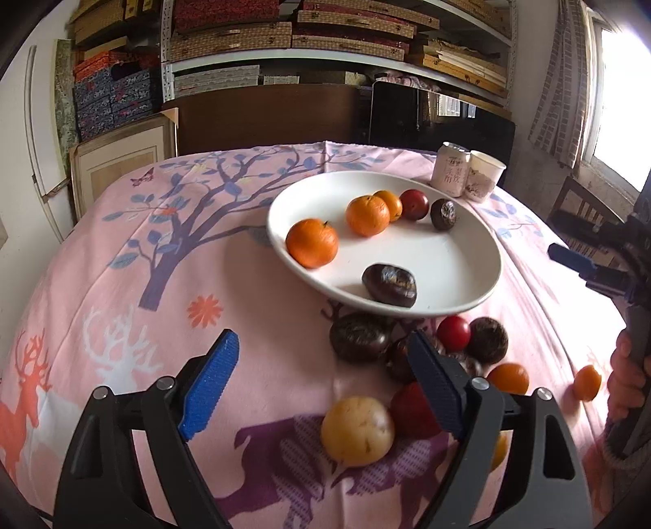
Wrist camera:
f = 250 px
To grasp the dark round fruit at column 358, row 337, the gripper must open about 4.1 cm.
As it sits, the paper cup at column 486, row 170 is 8.2 cm tall.
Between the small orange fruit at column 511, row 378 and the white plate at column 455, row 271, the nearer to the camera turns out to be the small orange fruit.
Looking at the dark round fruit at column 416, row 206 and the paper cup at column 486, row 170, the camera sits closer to the dark round fruit.
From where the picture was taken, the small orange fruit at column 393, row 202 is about 27.6 cm away.
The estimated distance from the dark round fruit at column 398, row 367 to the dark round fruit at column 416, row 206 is 20.7 cm.
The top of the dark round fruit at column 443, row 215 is 3.7 cm above the tabletop.
